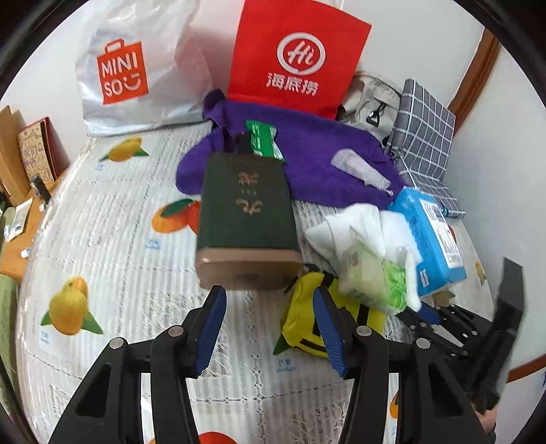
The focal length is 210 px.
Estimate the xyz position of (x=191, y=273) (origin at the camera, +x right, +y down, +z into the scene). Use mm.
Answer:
(-74, 34, 188)

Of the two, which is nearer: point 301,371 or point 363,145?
point 301,371

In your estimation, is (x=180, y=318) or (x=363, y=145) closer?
(x=180, y=318)

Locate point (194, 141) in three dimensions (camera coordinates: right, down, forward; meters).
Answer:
(-0.119, -0.151, 0.294)

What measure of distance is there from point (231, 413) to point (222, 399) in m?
0.01

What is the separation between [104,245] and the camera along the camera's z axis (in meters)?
0.17

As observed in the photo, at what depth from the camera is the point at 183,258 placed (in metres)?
0.19

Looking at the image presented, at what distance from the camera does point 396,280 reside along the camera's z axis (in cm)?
17.7

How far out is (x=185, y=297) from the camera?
0.17 meters

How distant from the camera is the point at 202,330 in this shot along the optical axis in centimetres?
7.9

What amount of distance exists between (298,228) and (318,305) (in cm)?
14.7

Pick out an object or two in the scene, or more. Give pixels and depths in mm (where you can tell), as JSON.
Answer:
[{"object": "purple towel", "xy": [307, 153], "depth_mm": 331}, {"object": "yellow pouch", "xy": [307, 324], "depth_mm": 160}, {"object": "dark green box", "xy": [246, 218], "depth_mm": 157}, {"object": "red bag", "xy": [297, 57], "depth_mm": 261}, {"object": "white bag", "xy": [136, 68]}, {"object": "fruit-print bed cover", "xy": [113, 218], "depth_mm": 194}]

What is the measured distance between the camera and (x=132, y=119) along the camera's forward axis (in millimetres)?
248

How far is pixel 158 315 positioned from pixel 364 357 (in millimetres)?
167

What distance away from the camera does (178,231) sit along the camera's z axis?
0.21 meters

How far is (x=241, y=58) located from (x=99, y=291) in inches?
15.36

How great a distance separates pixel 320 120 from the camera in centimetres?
36.8

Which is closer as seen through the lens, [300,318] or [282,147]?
[300,318]
